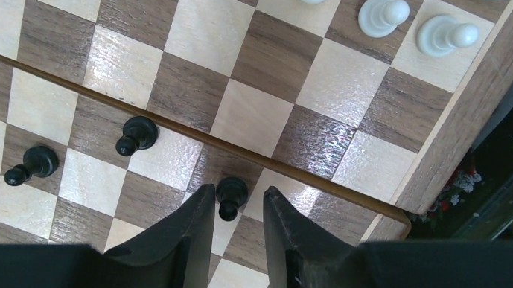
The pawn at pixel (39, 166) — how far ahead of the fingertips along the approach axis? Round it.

1 cm

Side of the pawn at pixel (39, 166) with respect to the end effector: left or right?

Left

